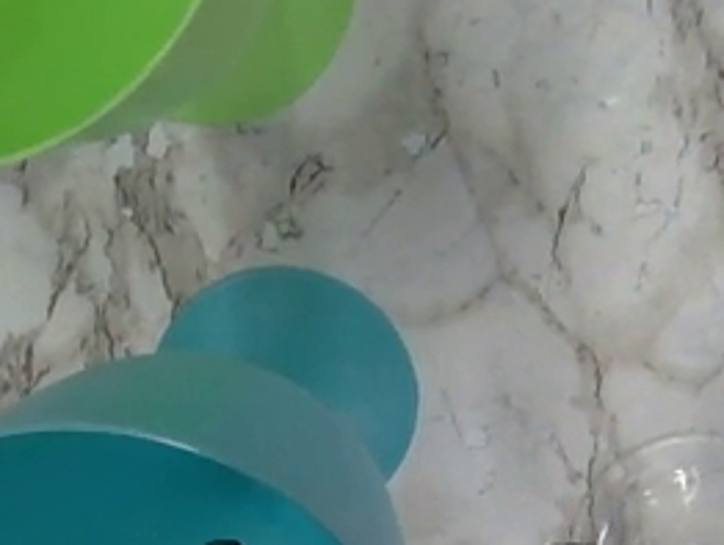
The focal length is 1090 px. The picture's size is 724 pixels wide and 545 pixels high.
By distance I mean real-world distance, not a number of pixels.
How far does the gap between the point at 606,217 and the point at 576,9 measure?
0.175 ft

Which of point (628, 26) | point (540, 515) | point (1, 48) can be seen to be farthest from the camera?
point (540, 515)

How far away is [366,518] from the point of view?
159 millimetres

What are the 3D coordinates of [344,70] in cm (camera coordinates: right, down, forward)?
(-0.4, -5.1, 29.3)

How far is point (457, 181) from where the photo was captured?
0.295 metres

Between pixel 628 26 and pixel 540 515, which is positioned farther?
pixel 540 515

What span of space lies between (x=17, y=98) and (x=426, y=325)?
0.156m

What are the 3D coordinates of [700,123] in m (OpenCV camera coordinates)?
(0.089, -0.039, 0.287)

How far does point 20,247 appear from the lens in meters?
0.307

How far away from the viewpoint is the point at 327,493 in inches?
5.89

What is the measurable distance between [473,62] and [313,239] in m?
0.063

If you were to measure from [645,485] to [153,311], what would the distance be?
0.481 feet

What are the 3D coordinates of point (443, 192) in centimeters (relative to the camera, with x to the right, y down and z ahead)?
(2.2, -2.1, 29.5)

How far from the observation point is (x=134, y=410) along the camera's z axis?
0.146 meters

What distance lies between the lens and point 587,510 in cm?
30.4

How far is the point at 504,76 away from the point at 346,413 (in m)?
0.099

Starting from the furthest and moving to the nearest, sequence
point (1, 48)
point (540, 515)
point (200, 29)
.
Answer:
point (540, 515), point (1, 48), point (200, 29)

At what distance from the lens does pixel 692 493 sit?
0.988 ft

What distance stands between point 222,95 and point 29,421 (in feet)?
0.522

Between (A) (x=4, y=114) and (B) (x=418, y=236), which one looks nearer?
(A) (x=4, y=114)

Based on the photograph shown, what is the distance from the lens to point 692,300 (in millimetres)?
294

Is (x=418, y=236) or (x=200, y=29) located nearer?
(x=200, y=29)

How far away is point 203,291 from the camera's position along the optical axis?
304 millimetres
